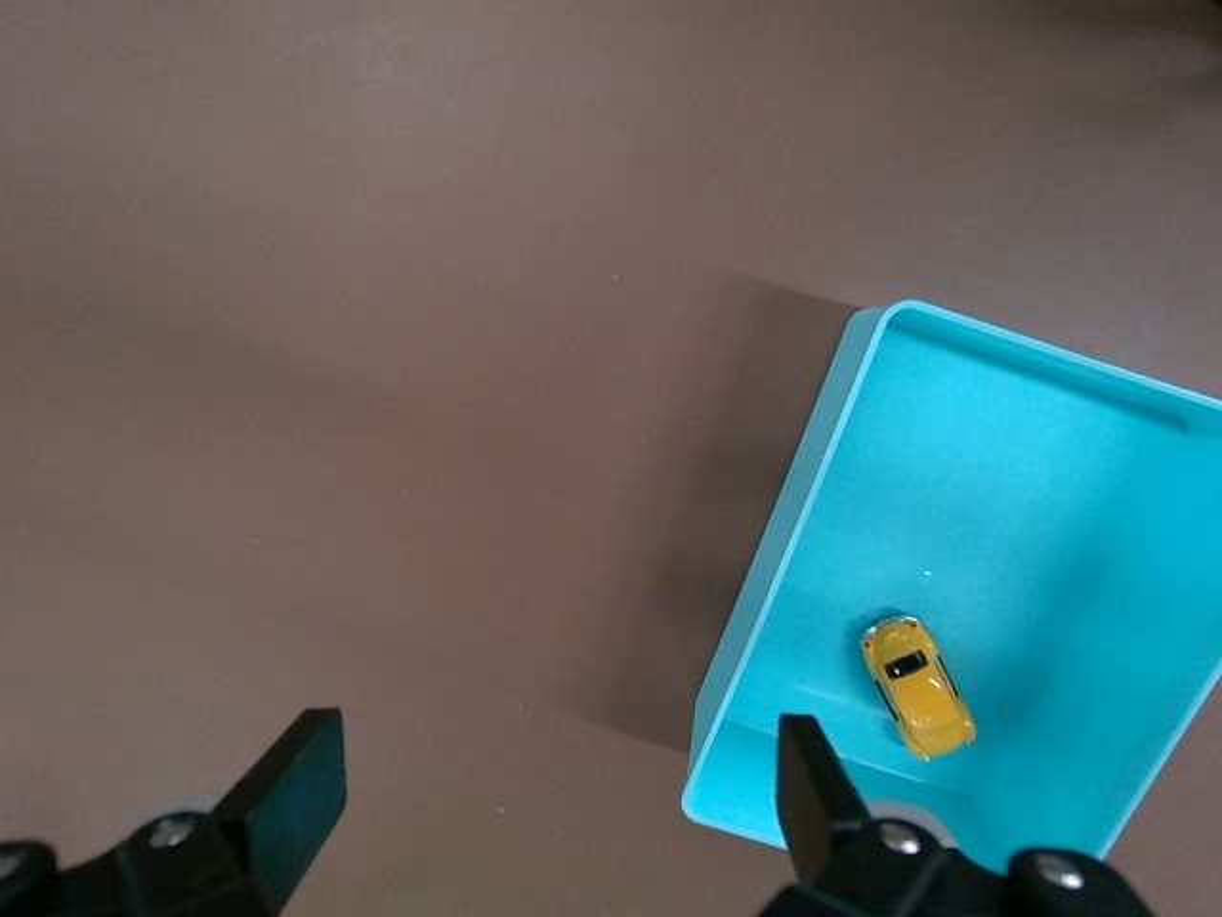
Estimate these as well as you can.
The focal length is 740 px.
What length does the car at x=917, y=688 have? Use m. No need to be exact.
Probably 0.10 metres.
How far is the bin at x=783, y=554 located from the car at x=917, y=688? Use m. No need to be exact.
Somewhere around 0.17 metres.
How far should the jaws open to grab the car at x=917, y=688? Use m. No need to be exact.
That'd be about 0.04 metres.
